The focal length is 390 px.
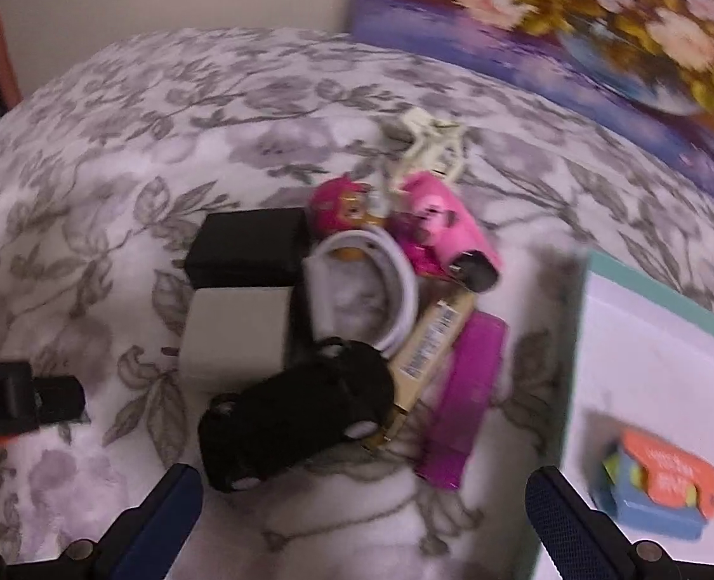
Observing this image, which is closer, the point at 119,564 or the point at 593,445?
the point at 119,564

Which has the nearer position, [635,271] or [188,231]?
[635,271]

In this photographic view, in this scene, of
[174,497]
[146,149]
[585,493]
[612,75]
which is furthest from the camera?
[612,75]

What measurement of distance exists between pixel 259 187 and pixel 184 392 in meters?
0.137

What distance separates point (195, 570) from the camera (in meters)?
0.112

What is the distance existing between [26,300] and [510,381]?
0.285 m

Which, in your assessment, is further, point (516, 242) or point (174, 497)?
point (516, 242)

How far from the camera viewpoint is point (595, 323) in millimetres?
183

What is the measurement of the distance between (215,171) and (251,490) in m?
0.205

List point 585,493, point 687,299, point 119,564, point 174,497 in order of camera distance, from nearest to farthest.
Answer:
1. point 119,564
2. point 174,497
3. point 585,493
4. point 687,299

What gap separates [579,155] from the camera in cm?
28.8

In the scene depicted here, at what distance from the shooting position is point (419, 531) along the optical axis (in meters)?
0.127

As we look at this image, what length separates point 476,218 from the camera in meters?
0.225

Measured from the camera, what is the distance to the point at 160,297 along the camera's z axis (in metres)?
0.187

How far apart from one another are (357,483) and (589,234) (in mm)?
215

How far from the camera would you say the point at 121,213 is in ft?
0.739

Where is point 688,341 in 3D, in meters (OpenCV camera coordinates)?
(0.205, 0.021, 0.176)

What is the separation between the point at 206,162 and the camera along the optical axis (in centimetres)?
25.5

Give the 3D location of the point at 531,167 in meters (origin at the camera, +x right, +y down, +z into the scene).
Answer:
(0.126, -0.094, 0.258)

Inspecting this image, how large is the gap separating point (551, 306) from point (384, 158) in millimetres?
145

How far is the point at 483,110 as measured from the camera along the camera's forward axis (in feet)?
1.030

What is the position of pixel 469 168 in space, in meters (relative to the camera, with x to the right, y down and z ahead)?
(0.077, -0.087, 0.257)

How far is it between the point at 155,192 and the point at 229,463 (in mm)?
197
